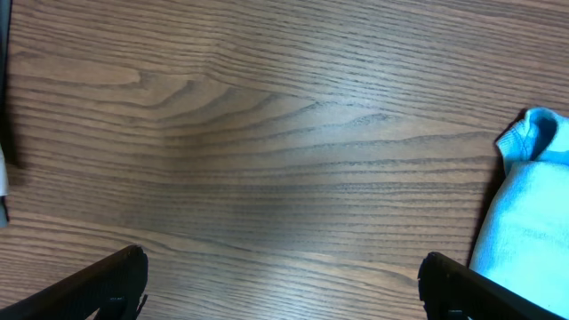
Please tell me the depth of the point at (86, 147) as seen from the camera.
The estimated depth of the point at (86, 147) from the camera is 21.8 cm.
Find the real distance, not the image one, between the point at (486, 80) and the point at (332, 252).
From the point at (486, 80) to the point at (332, 252) it is 17.7 cm.
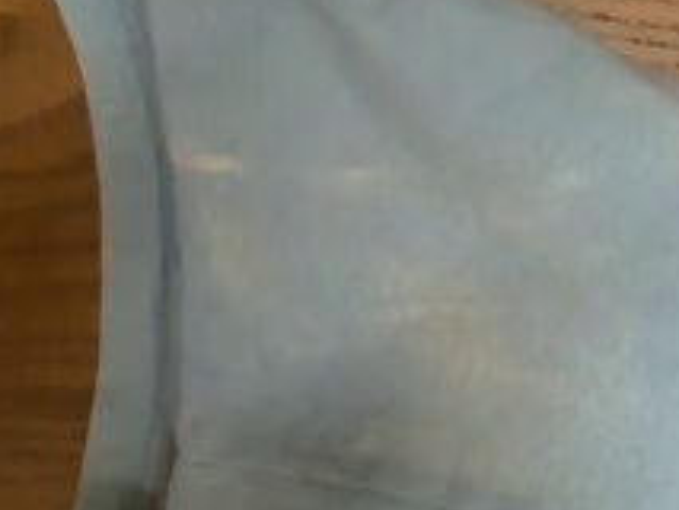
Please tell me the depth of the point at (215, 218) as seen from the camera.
The estimated depth of the point at (215, 218) from the camera is 21.6 cm.
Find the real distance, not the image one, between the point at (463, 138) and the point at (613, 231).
From the point at (463, 138) to the point at (613, 231) it is 3.6 cm.
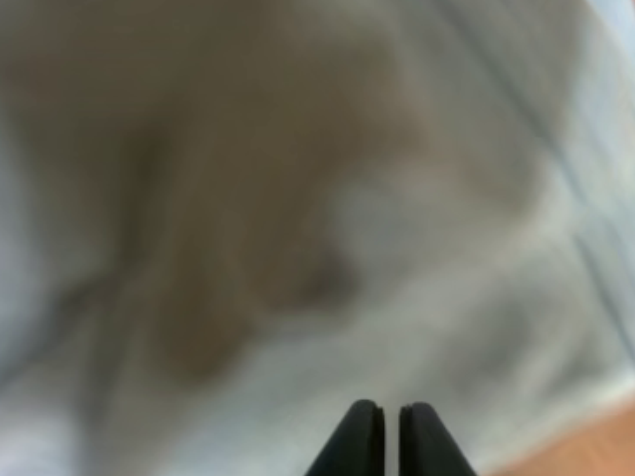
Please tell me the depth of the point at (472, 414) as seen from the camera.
The estimated depth of the point at (472, 414) from the camera is 13.2 cm.
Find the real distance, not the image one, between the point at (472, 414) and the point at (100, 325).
From the point at (472, 414) to the point at (100, 325) it is 8.4 cm.
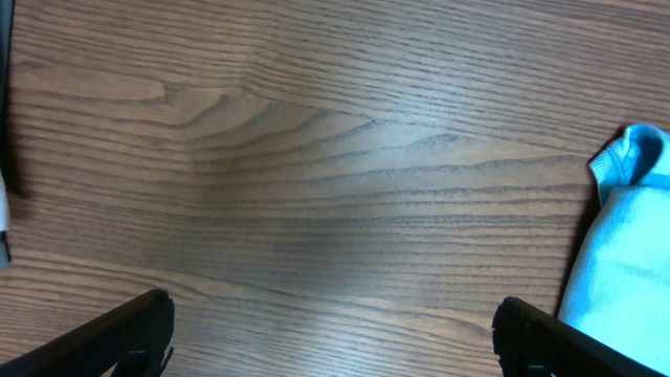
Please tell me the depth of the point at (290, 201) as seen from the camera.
The estimated depth of the point at (290, 201) from the camera is 22.3 cm.
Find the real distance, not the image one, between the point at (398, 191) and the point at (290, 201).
From the point at (398, 191) to the point at (290, 201) it is 7.1 cm.
